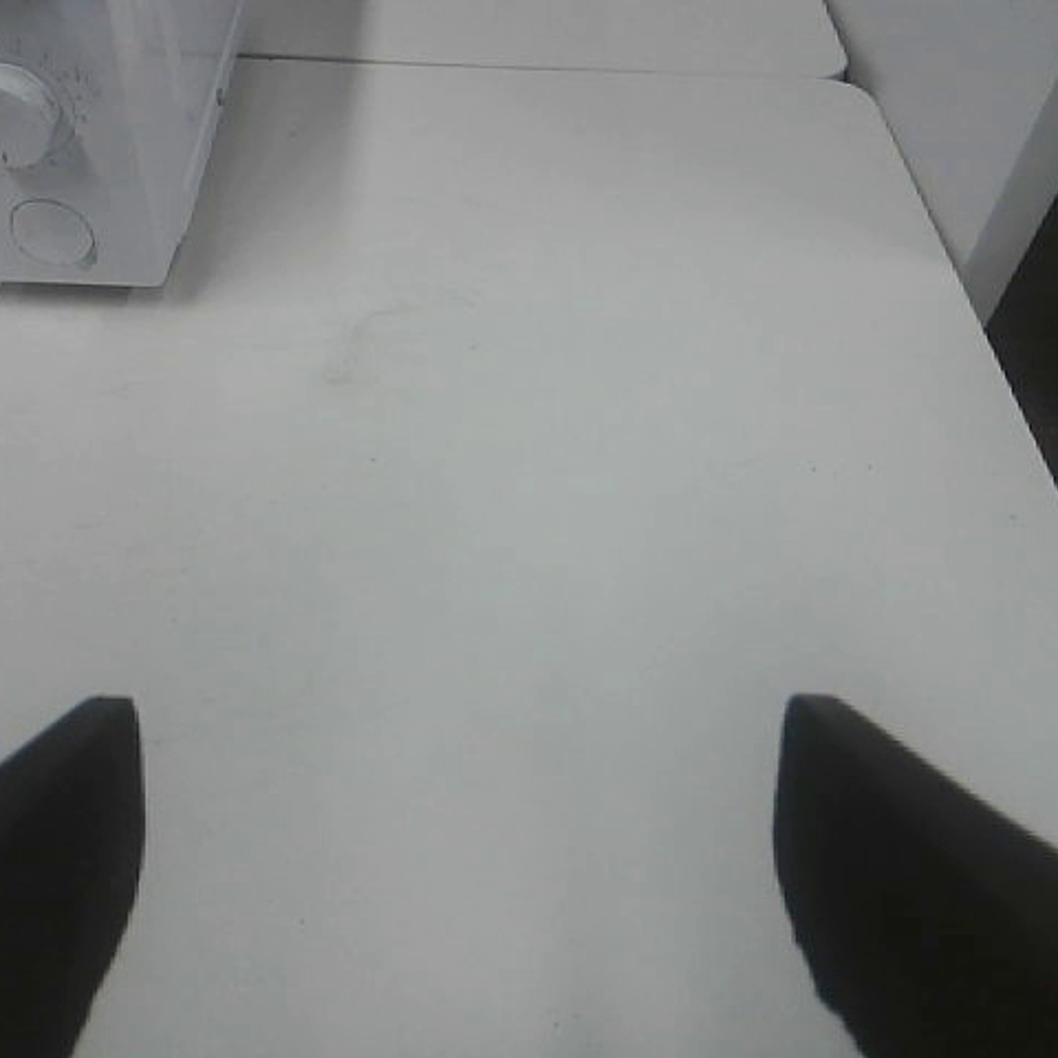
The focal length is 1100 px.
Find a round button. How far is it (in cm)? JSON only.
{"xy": [54, 232], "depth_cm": 49.1}
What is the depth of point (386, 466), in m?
0.467
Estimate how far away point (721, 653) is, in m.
0.411
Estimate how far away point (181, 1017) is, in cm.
32.6
